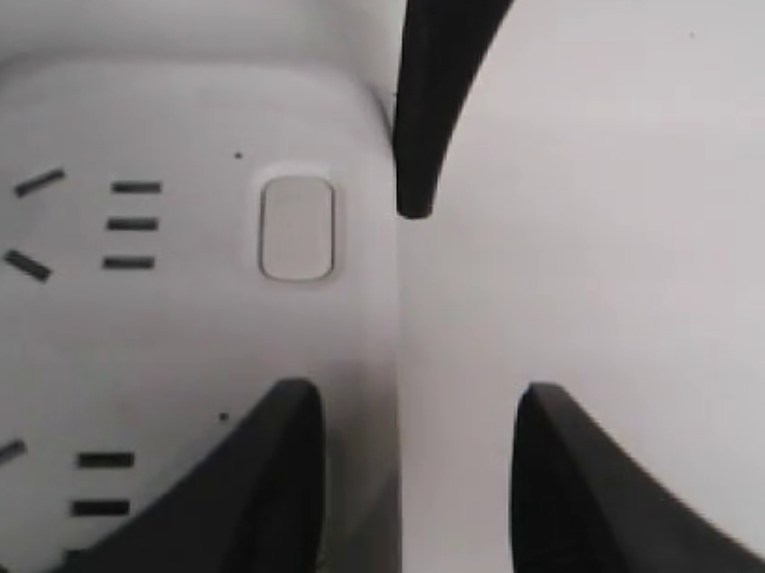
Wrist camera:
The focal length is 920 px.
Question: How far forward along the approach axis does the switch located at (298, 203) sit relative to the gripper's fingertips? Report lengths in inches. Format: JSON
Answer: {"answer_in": 1.6}

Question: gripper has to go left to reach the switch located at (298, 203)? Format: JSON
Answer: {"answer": true}

